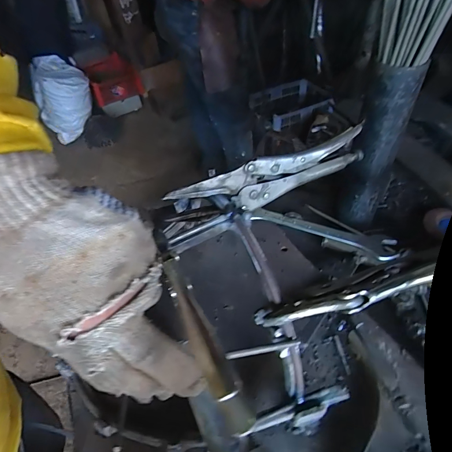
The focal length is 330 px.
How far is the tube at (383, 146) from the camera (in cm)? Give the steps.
Edge pixels: (402, 66), (347, 225)
Physical size ≈ 19.3 cm
Size in the image = √((402 − 347)² + (225 − 66)²) = 168 px
Distance from the camera = focal length × physical size ÷ size in the image = 330 × 19.3 ÷ 168 = 37.9 cm
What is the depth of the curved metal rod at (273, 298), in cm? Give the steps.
Edge pixels: (242, 215), (302, 402)
Physical size ≈ 15.0 cm
Size in the image = √((302 − 242)² + (402 − 215)²) = 196 px
Distance from the camera = focal length × physical size ÷ size in the image = 330 × 15.0 ÷ 196 = 25.3 cm
